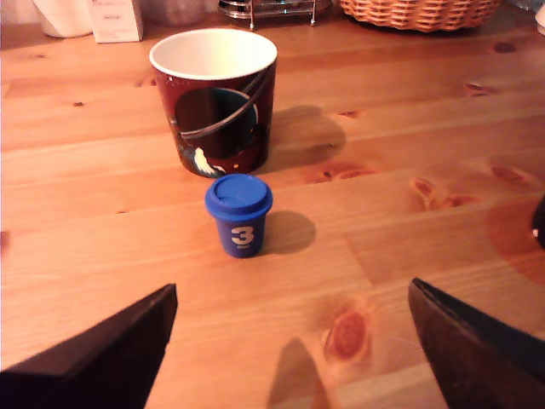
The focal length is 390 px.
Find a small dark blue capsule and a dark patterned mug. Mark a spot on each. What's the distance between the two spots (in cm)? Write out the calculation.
Small dark blue capsule: at (238, 215), depth ≈ 19.7 cm
Dark patterned mug: at (215, 98), depth ≈ 23.3 cm
Gap in the image plane ≈ 7.2 cm
Depth gap = 23.3 − 19.7 = 3.6 cm
Straight-line distance = √(gap in the image plane² + depth gap²) = √(7.2² + 3.6²) = 8.0 cm
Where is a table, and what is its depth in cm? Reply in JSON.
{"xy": [409, 128], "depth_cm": 33.8}
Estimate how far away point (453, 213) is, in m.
0.258
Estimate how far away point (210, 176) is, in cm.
28.0
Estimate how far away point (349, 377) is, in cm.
17.6
